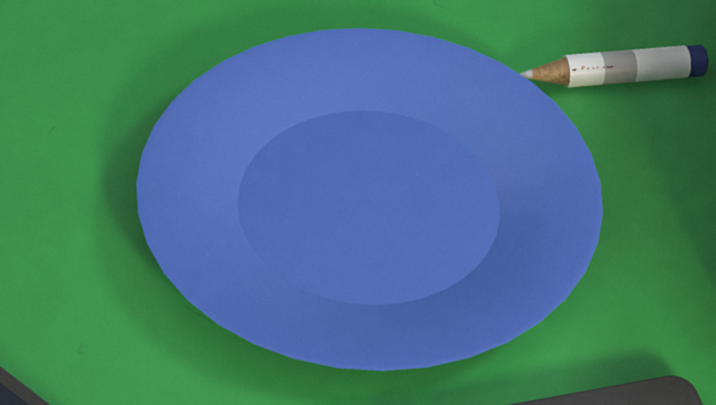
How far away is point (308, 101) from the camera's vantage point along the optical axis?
32.12 inches

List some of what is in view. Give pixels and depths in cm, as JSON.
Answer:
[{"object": "marker", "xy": [623, 66], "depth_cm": 83.4}]

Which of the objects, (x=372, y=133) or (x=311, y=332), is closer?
(x=311, y=332)

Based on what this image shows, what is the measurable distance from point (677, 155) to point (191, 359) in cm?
26.5

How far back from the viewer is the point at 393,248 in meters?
0.758

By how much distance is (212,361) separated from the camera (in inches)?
28.14

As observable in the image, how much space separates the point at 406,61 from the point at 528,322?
0.175 meters

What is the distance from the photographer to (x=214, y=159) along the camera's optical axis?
2.570ft

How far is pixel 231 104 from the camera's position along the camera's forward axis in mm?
805

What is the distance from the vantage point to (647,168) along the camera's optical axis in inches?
31.72

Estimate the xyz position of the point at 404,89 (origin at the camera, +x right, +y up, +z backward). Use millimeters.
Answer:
(23, 56, -822)

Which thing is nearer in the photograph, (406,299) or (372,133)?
(406,299)

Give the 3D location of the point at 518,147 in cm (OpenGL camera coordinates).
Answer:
(7.7, 2.7, -79.7)

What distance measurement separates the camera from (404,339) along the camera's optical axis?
711 millimetres

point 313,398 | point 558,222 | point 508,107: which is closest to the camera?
point 313,398

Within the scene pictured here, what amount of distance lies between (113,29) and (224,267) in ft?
0.592

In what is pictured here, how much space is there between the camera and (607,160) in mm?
808

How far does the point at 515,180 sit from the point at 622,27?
0.452ft
